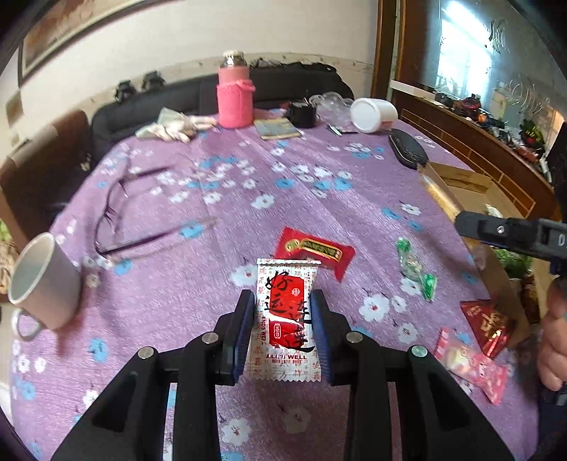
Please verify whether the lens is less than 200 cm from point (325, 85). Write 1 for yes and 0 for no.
1
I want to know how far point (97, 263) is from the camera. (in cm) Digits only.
17.4
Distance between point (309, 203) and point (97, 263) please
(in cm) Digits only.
25.2
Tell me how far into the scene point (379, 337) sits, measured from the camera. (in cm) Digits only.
14.2
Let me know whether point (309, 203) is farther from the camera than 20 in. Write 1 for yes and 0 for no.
0
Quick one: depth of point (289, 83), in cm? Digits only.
115.9
